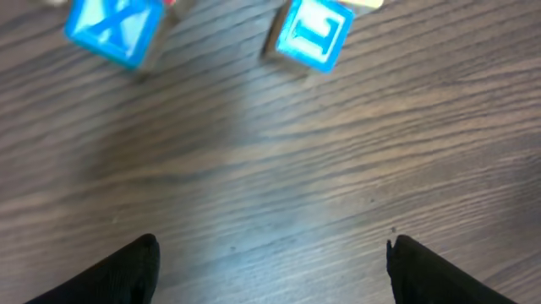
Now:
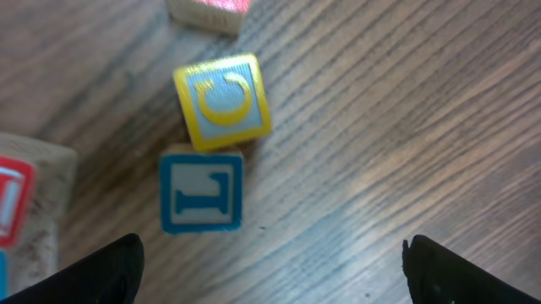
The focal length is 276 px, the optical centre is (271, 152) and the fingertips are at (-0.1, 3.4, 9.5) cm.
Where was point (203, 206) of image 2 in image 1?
[312, 40]
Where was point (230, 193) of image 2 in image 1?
[334, 40]
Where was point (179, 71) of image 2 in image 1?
out of view
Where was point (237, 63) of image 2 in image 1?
out of view
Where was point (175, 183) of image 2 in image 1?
[301, 12]
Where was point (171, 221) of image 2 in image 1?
[285, 41]
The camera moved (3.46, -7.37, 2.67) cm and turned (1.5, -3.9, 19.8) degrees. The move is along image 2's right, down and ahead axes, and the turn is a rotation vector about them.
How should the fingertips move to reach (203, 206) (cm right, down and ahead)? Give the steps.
Same point in image 1: (312, 40)
Lens distortion: small
With the camera's turn undone = (312, 40) rotated by (-1.5, 3.9, -19.8) degrees = (291, 37)
Disparity in y = 37 - 206 = -169 px
Pixels from centre = 37 - 152 = -115 px
Depth = (focal length * move down - pixels from centre * move ahead) / disparity = (276 * (-7.37) - (-115) * 2.67) / (-169) = (-2034.12 - (-307.05)) / (-169) = -1727.07 / (-169) = 10.2 cm
Right of the camera = (x - centre x) * depth / focal length = (203 - 271) * 10.2 / 276 = -2.5 cm
Down from the camera = (y - centre y) * depth / focal length = (206 - 152) * 10.2 / 276 = 2.0 cm
From the fingertips = (right, down, depth) - fingertips = (-2.5, 2.0, 10.2) - (-0.1, 3.4, 9.5) = (-2.4, -1.4, 0.7) cm
Is that point where the fingertips would close? maybe
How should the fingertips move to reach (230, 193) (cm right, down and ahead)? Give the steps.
Same point in image 1: (334, 40)
Lens distortion: small
With the camera's turn undone = (334, 40) rotated by (-1.5, 3.9, -19.8) degrees = (312, 29)
Disparity in y = 29 - 193 = -164 px
Pixels from centre = 29 - 152 = -123 px
Depth = (focal length * move down - pixels from centre * move ahead) / disparity = (276 * (-7.37) - (-123) * 2.67) / (-164) = (-2034.12 - (-328.41)) / (-164) = -1705.71 / (-164) = 10.4 cm
Right of the camera = (x - centre x) * depth / focal length = (230 - 271) * 10.4 / 276 = -1.5 cm
Down from the camera = (y - centre y) * depth / focal length = (193 - 152) * 10.4 / 276 = 1.5 cm
From the fingertips = (right, down, depth) - fingertips = (-1.5, 1.5, 10.4) - (-0.1, 3.4, 9.5) = (-1.4, -1.9, 0.9) cm
Is that point where the fingertips would close? no
